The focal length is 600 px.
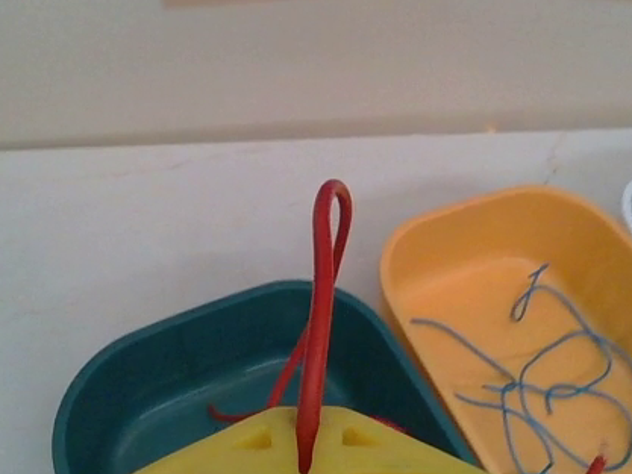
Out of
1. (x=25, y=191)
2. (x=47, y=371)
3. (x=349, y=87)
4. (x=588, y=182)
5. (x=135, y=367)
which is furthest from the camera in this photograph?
(x=588, y=182)

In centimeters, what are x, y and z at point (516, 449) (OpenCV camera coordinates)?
(11.2, 11.8, 33.8)

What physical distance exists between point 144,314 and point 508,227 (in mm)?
239

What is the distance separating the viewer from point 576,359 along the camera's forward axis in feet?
1.242

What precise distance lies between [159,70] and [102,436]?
0.242 m

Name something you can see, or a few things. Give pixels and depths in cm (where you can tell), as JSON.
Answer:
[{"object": "red cable", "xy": [320, 314]}, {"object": "teal tub", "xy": [138, 365], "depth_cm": 29.1}]

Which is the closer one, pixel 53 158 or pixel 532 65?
pixel 53 158

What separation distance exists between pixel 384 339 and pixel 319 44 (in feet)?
0.730

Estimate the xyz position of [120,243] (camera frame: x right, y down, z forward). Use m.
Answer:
(-0.129, 0.004, 0.389)

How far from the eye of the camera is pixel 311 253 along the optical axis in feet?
1.330

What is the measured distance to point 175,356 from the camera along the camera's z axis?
304mm

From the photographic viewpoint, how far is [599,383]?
0.370 m

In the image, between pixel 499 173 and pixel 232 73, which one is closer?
pixel 232 73

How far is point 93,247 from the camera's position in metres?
0.385

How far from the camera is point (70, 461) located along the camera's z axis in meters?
0.247

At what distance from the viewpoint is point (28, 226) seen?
0.388 metres

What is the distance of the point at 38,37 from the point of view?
364mm

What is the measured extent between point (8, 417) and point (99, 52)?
229 mm
